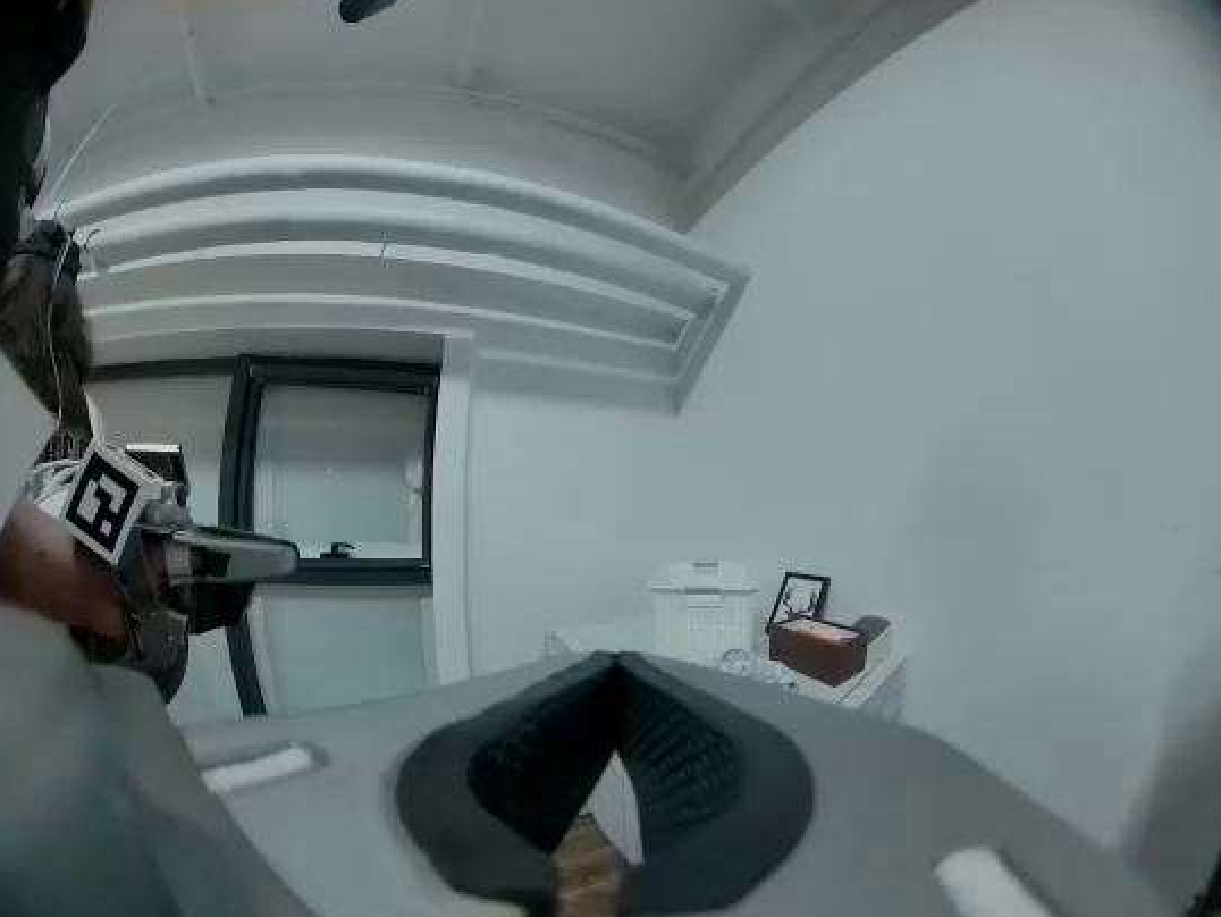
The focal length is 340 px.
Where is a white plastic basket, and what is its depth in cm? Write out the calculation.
Position in the image: (702, 604)
Edges: (654, 613), (752, 613)
Apparent size = 752 - 654 = 98 px
True size ≈ 22.2 cm
Distance from the camera = focal length · true size / apparent size = 340 · 22.2 / 98 = 77.0 cm
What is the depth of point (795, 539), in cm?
101.8
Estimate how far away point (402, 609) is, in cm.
133.9
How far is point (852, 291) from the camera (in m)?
0.807
